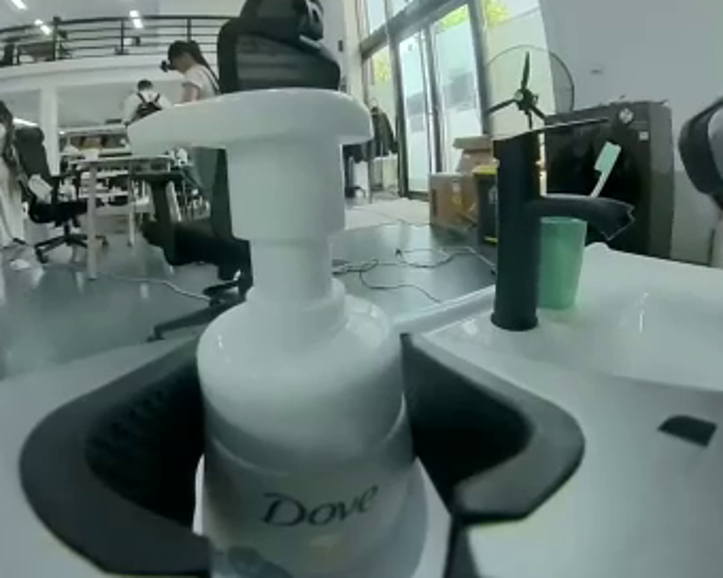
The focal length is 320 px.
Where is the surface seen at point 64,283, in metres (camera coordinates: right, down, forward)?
(-1.910, 0.106, 1.638)

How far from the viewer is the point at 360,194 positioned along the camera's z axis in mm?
5701

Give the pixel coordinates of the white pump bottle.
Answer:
(309, 434)

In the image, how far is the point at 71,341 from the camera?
1.087 meters

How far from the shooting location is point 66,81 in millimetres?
3142

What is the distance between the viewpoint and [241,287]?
3.774 ft

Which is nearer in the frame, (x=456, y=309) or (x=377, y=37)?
(x=456, y=309)

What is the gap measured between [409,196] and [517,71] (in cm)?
274.1

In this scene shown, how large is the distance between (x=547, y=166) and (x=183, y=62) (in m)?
2.421

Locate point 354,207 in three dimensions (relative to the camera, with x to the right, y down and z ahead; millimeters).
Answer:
(-96, -1203, 4709)

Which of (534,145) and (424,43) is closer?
(534,145)

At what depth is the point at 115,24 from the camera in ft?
11.575

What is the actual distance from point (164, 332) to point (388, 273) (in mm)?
1272

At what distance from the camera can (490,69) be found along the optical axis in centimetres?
301.3

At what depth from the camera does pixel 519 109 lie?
90.22 inches

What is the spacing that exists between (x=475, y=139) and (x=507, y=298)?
10.592 ft

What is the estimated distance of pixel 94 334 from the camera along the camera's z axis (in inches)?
45.81

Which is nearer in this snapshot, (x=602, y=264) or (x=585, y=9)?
(x=602, y=264)
